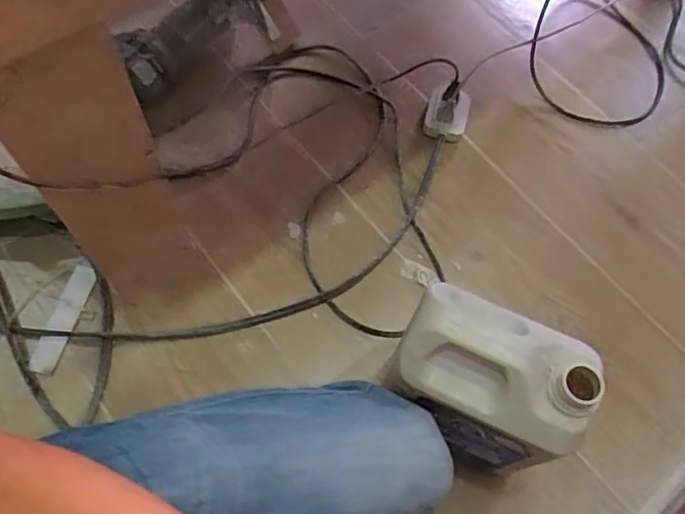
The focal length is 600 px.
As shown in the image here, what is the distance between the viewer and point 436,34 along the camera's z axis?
1119 mm

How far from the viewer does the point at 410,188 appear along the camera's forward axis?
0.848 meters

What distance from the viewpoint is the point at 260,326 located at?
748mm

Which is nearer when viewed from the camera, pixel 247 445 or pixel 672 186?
pixel 247 445

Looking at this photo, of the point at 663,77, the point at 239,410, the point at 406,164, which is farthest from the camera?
the point at 663,77

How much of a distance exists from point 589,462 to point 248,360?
42.4cm

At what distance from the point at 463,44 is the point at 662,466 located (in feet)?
2.522

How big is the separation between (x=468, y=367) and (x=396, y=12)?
2.623 ft

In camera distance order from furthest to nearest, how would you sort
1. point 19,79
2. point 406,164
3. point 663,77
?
point 663,77 > point 406,164 > point 19,79

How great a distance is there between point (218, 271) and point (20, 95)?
1.245 ft

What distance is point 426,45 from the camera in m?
1.119

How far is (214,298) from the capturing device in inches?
29.70

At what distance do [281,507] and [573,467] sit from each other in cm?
41.8

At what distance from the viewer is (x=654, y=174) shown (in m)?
0.935

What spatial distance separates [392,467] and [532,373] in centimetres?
14.4

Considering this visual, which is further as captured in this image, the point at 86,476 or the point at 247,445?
the point at 247,445

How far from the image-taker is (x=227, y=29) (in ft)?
2.982

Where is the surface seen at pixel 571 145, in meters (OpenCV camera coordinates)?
(0.354, -0.173, 0.929)

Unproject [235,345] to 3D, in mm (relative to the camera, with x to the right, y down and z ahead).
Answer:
(-131, 109, 739)

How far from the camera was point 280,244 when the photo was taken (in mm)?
801

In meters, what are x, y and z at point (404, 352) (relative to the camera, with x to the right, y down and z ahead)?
(0.055, 0.084, 0.528)

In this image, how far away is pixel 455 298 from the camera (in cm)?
55.6

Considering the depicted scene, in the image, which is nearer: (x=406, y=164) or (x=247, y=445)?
(x=247, y=445)
